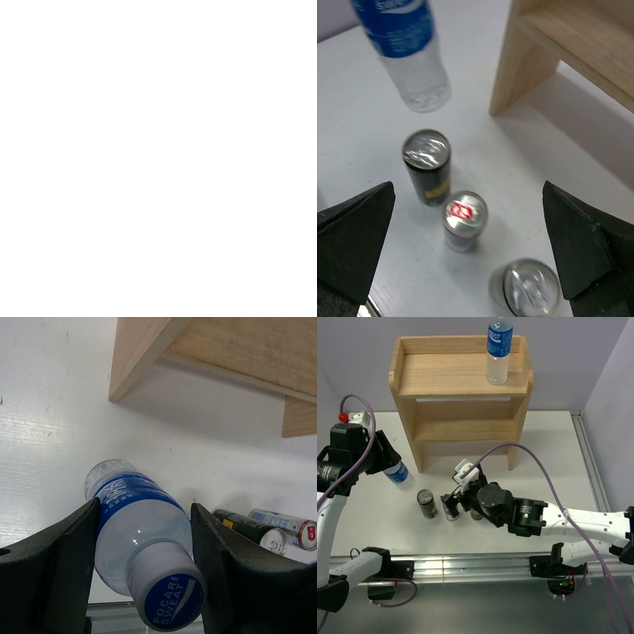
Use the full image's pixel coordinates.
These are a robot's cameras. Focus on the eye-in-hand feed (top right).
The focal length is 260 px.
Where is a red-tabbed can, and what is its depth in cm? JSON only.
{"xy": [464, 221], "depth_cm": 27.9}
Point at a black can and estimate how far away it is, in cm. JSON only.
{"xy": [426, 165], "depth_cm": 29.3}
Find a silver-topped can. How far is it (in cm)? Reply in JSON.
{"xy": [526, 287], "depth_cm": 24.2}
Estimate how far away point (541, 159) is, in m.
0.48
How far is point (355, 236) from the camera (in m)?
0.10
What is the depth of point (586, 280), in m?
0.09
